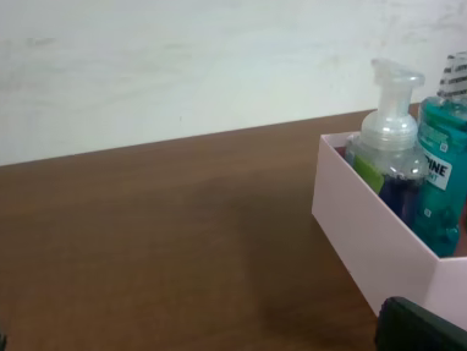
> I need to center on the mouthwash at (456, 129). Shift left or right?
right
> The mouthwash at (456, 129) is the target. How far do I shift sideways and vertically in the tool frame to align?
8.1 inches to the right, 1.1 inches down
